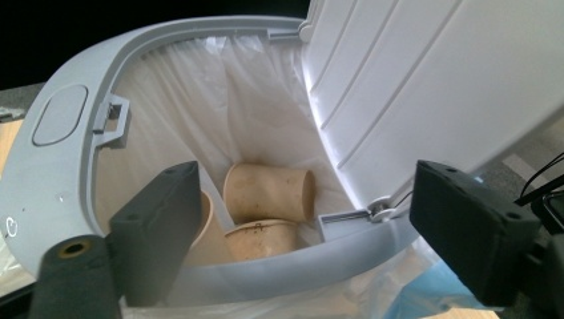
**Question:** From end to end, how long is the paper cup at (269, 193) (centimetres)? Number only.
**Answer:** 9.3

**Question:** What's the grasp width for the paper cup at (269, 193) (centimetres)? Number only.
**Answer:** 5.3

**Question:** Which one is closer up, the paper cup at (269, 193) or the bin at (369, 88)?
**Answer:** bin

